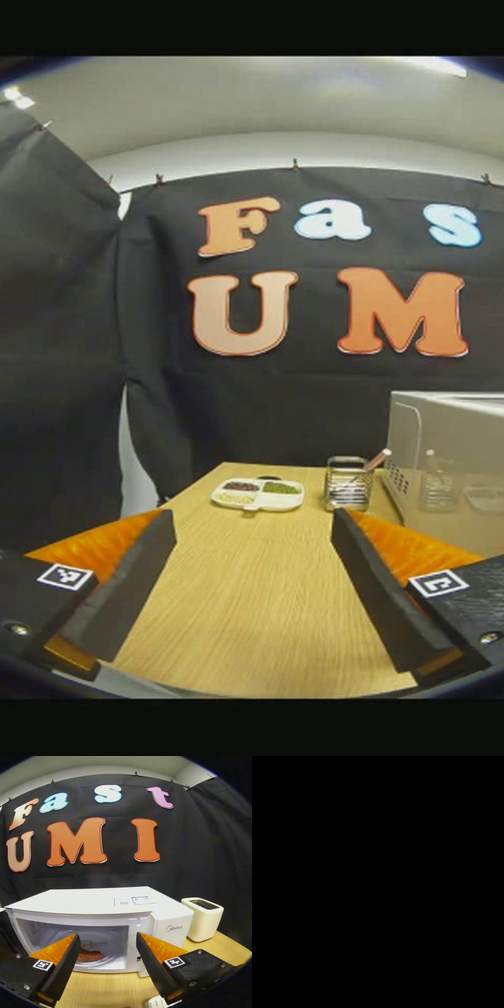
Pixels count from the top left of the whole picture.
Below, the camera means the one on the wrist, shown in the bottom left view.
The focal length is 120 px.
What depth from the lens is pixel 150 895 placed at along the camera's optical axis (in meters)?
0.32

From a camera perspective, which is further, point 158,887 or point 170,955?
point 158,887

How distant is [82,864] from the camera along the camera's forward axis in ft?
2.01

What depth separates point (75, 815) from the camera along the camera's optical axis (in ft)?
1.85

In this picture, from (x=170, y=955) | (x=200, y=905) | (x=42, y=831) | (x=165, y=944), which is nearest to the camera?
(x=170, y=955)

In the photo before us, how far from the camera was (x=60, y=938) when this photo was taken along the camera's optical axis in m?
0.35

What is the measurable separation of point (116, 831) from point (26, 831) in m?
0.63

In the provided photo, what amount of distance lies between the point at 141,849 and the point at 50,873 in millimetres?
566

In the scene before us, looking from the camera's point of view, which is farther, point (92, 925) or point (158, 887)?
point (158, 887)

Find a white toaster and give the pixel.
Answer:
[202, 918]

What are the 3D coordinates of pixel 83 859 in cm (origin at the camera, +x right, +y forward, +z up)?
(-23.2, 60.7, 14.7)

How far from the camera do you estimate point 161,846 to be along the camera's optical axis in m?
0.66

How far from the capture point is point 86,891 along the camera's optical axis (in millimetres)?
391

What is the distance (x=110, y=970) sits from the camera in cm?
22.5

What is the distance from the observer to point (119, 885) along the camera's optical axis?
0.65 metres

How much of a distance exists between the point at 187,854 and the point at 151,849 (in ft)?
0.90

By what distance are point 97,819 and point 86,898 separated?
1.839 ft

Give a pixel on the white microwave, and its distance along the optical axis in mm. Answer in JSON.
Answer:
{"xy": [97, 903], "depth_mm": 262}

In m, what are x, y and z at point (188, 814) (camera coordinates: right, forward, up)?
(0.524, 0.669, 0.589)
